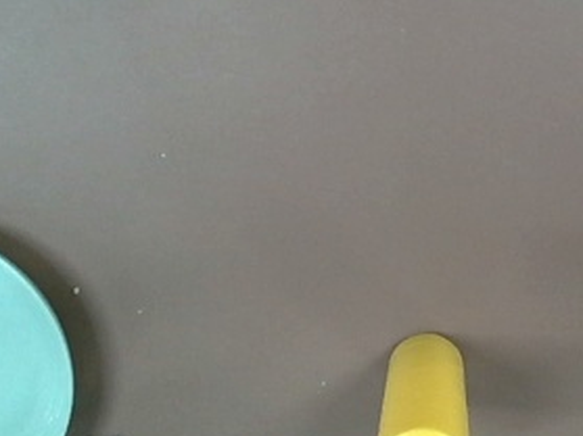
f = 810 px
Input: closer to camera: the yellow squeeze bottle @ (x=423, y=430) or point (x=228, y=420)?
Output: The yellow squeeze bottle @ (x=423, y=430) is the nearer one.
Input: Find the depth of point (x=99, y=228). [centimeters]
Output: The depth is 53.5cm.
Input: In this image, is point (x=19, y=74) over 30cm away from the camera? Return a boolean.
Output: True
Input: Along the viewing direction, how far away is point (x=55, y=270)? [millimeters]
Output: 546mm, roughly.
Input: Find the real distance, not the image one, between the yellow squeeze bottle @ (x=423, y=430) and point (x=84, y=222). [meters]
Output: About 0.263m, straight-line.
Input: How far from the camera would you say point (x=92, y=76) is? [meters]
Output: Depth: 0.513m.
